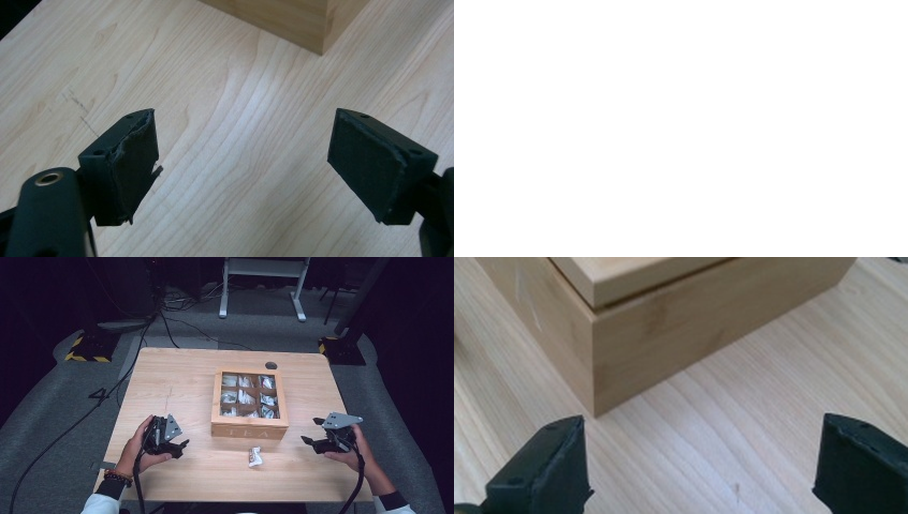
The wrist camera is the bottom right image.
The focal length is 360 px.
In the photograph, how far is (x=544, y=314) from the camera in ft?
0.56

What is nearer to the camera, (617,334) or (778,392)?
(617,334)

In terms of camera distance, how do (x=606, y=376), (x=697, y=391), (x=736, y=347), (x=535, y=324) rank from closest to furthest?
(x=606, y=376), (x=535, y=324), (x=697, y=391), (x=736, y=347)

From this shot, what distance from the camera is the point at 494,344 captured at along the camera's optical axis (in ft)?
0.66

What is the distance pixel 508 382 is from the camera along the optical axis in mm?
188

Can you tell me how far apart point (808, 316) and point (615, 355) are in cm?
17.1

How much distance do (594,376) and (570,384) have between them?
41mm

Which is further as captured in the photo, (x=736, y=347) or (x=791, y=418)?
(x=736, y=347)

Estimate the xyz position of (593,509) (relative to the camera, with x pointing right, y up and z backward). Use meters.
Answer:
(-0.041, -0.059, -0.161)

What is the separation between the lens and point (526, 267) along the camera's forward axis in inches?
6.28

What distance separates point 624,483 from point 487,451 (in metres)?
0.07

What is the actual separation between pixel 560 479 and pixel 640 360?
102 mm

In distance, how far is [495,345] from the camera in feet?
0.65

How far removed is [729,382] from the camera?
21.8 centimetres

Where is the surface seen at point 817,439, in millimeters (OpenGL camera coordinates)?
(80, -32, -208)

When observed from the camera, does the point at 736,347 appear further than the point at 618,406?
Yes

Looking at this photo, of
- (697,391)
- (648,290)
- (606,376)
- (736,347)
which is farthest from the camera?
(736,347)

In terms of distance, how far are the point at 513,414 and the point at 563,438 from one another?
0.11 m

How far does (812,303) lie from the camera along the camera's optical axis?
276mm

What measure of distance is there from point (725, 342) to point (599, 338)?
10.8 cm

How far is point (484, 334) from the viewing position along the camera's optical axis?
20.2 centimetres

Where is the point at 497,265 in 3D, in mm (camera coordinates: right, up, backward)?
(-101, 66, -197)

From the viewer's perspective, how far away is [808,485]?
7.51 inches
